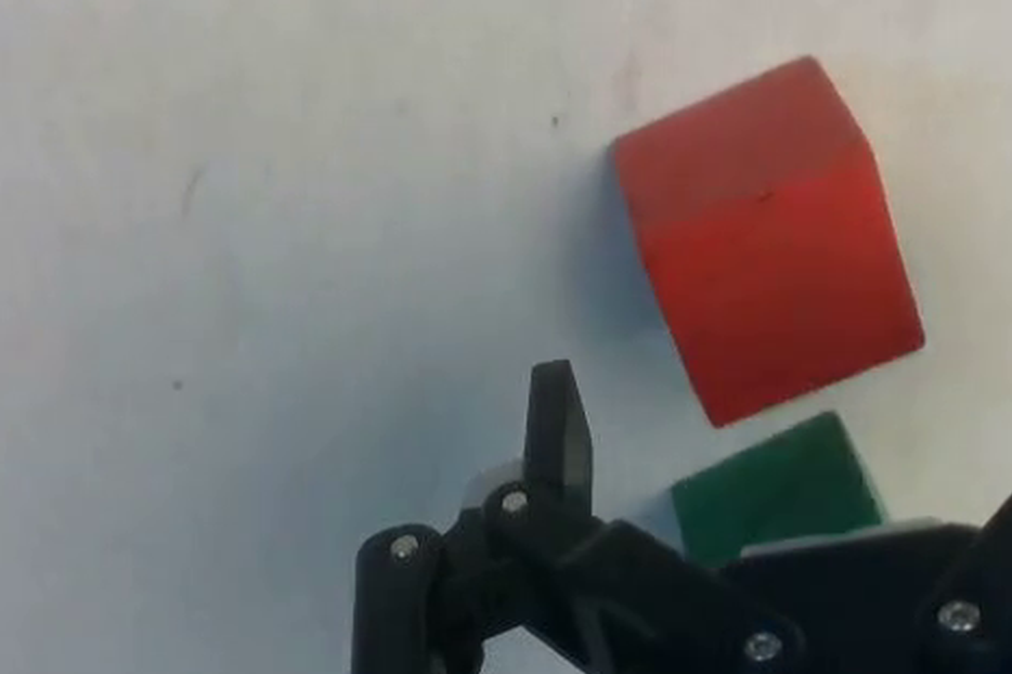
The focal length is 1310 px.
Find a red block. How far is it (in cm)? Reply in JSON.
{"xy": [768, 239], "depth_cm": 25.5}
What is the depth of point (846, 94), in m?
0.292
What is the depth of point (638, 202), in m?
0.266
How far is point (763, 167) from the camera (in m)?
0.258
